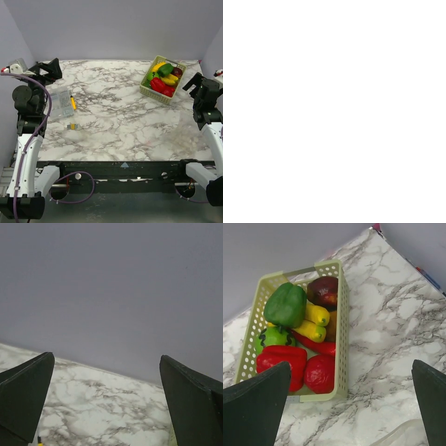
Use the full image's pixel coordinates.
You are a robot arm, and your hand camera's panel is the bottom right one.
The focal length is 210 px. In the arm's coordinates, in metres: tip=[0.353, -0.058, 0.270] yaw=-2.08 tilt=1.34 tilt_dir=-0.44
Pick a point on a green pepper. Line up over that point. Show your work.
Green pepper: pixel (285, 303)
Where the gripper would land: (395, 410)
Offset right in the picture ≈ -0.175 m
Offset up in the picture ≈ 0.184 m
Picture right, in the arm's axes = (cos(yaw), sin(yaw)) = (cos(-2.08), sin(-2.08)) = (-0.487, -0.873)
Picture up, in the arm's axes = (-sin(yaw), cos(yaw)) = (0.873, -0.487)
Move = offset right × picture right + offset up × picture up = -0.175 × (-0.487, -0.873) + 0.184 × (0.873, -0.487) = (0.246, 0.063) m
Goal = tip + move = (0.353, -0.058) + (0.246, 0.063) = (0.599, 0.005) m
Distance to move = √(0.246² + 0.063²) = 0.254 m
Lined up already (within 0.02 m)? 0.254 ≥ 0.02, so no
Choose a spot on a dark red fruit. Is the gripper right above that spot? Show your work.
Dark red fruit: pixel (323, 291)
Where the gripper would land: (395, 410)
Offset right in the picture ≈ -0.121 m
Offset up in the picture ≈ 0.236 m
Picture right, in the arm's axes = (cos(yaw), sin(yaw)) = (cos(-2.08), sin(-2.08)) = (-0.487, -0.873)
Picture up, in the arm's axes = (-sin(yaw), cos(yaw)) = (0.873, -0.487)
Move = offset right × picture right + offset up × picture up = -0.121 × (-0.487, -0.873) + 0.236 × (0.873, -0.487) = (0.265, -0.009) m
Goal = tip + move = (0.353, -0.058) + (0.265, -0.009) = (0.618, -0.067) m
Distance to move = √(0.265² + (-0.009)²) = 0.265 m
Lined up (within 0.02 m)? 0.265 ≥ 0.02, so no
